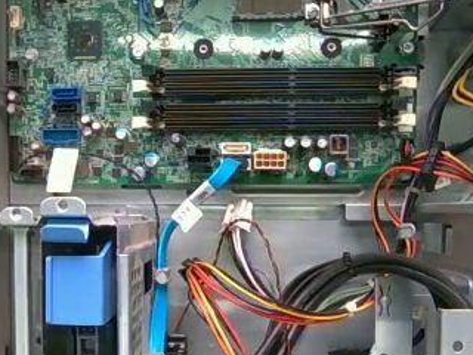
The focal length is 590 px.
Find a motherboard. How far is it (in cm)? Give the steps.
Pixel: (175, 49)
Endpoints: (9, 33), (414, 33)
Apparent size = 414 − 9 = 405 px
Actual size ≈ 24.1 cm
Distance from the camera = focal length × actual size ÷ apparent size = 590 × 24.1 ÷ 405 = 35.1 cm
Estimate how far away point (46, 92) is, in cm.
35.6
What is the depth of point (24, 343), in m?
0.224
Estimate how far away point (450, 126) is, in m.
0.348
